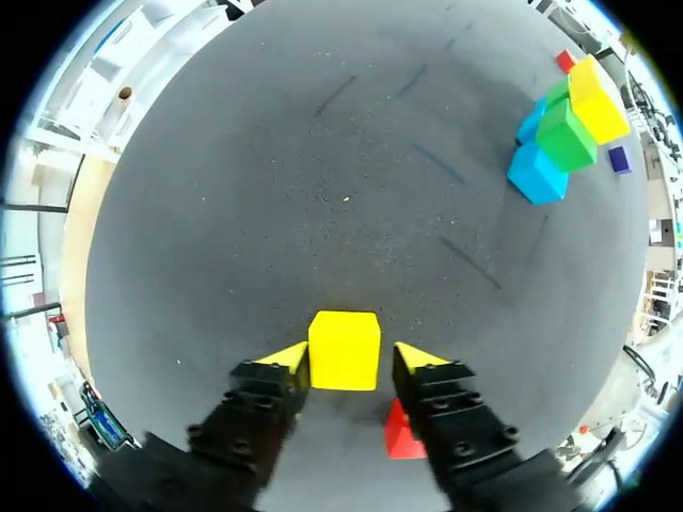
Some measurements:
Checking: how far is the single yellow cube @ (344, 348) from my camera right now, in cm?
8.9 cm
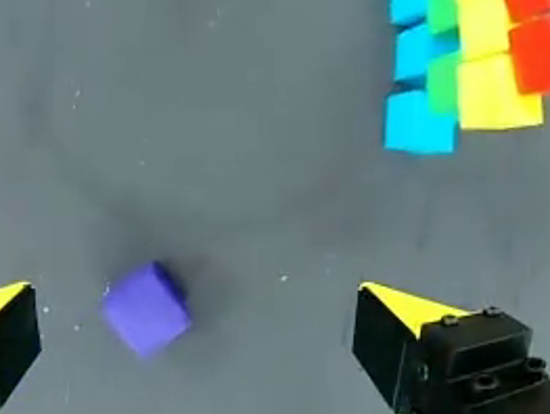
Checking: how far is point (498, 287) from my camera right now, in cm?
29.6 cm
